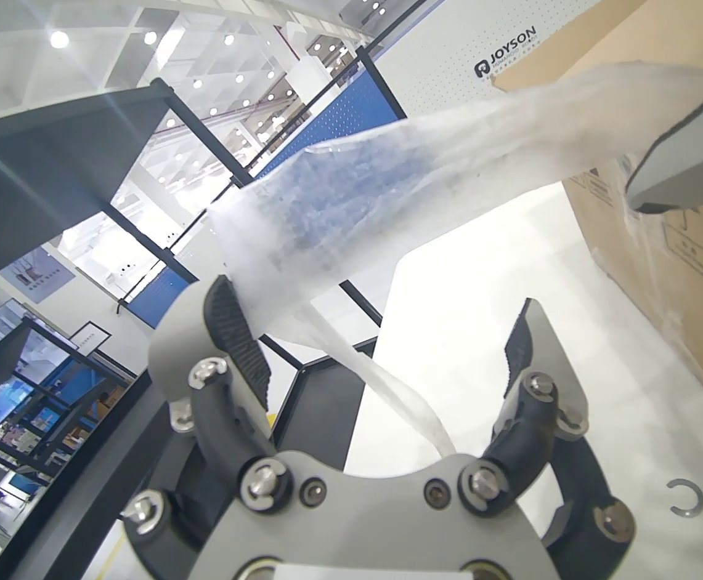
camera to the point at (416, 199) distance pls
No need to be exact. Tell me briefly.
=> The range from the camera to the point at (416, 199) is 10 cm.
What's the camera depth reading for the point at (349, 73)? No need to be exact. Tell me briefly.
=> From where the picture was taken, the point at (349, 73) is about 200 cm away.
What's the range from the camera to the point at (559, 539)? No need to be exact. Tell me briefly.
=> Seen from the camera, the point at (559, 539) lies at a depth of 6 cm.
I need to know if the point at (541, 416) is closer than 10 cm to the camera.
=> Yes
how far away is the point at (439, 90) from the camera in this shot
No need to be exact. Tell me briefly.
=> The distance between the lens and the point at (439, 90) is 188 cm.
is the camera less than 4.8 cm away from the point at (346, 172)
=> No
I'd like to know the distance between the point at (297, 394) and the point at (439, 90). No need to be exact. Tell me briefly.
=> The distance of the point at (297, 394) from the point at (439, 90) is about 207 cm.
Quick sanity check: the point at (297, 394) more than 40 cm out from the camera?
=> Yes
